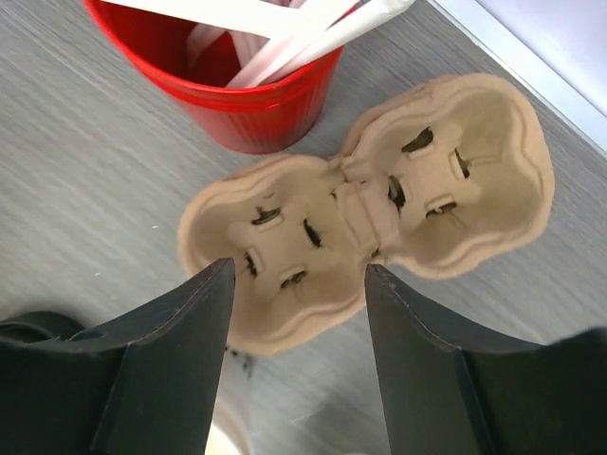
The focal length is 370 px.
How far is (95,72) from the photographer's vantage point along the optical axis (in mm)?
275

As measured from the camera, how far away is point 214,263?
0.456ft

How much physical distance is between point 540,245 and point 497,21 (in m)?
0.18

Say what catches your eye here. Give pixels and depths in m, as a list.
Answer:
- brown cardboard cup carrier [379, 204]: 0.214 m

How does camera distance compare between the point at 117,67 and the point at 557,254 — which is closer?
the point at 117,67

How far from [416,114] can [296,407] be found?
0.24 metres

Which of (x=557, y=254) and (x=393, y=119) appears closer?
(x=393, y=119)

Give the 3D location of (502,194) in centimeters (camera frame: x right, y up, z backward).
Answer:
(12.2, 2.0, -22.9)

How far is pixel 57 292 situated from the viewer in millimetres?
283

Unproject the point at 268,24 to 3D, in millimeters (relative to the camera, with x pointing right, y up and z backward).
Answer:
(-14, 78, -141)

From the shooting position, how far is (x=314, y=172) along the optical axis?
0.702 ft

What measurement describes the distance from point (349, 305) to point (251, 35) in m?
0.15

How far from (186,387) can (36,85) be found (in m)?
0.29

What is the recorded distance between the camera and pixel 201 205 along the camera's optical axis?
0.678ft

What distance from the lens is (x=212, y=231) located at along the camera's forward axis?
226 millimetres

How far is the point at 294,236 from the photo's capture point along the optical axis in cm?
25.7

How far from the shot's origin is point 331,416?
300 millimetres
